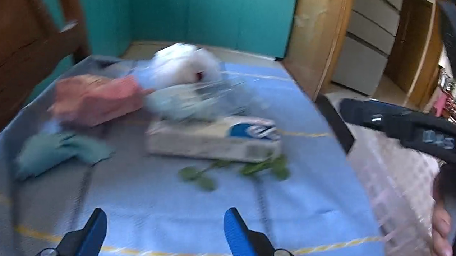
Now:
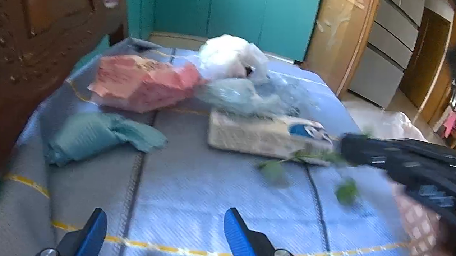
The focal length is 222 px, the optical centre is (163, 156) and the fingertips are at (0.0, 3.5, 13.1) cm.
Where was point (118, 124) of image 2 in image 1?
[69, 140]
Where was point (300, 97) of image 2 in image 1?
[251, 95]
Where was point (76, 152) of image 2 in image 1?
[34, 167]
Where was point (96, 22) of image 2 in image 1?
[50, 49]
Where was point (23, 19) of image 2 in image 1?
out of view
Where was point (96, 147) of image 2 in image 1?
[50, 162]
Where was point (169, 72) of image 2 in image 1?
[111, 88]
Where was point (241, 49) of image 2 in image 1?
[187, 56]
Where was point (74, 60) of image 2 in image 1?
[30, 87]
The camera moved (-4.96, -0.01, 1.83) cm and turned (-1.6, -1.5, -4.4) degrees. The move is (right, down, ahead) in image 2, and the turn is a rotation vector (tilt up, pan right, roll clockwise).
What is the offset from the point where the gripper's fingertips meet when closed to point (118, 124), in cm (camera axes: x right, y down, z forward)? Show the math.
Same point in image 1: (69, 140)
Lens distortion: too large to triangulate
Depth ≈ 19.8 cm
Right of the camera ≈ -4.1 cm
Down from the camera ≈ -3.0 cm
From the fingertips = (right, down, depth) - fingertips = (-4.1, -3.0, 19.8) - (0.0, 3.5, 13.1) = (-4.1, -6.5, 6.7) cm
Would the fingertips close on that exact spot? no
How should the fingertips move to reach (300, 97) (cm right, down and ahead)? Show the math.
Same point in image 1: (251, 95)
Lens distortion: too large to triangulate
Depth ≈ 24.1 cm
Right of the camera ≈ 17.9 cm
Down from the camera ≈ -7.8 cm
From the fingertips = (right, down, depth) - fingertips = (17.9, -7.8, 24.1) - (0.0, 3.5, 13.1) = (17.9, -11.3, 11.0) cm
Would the fingertips close on that exact spot? no
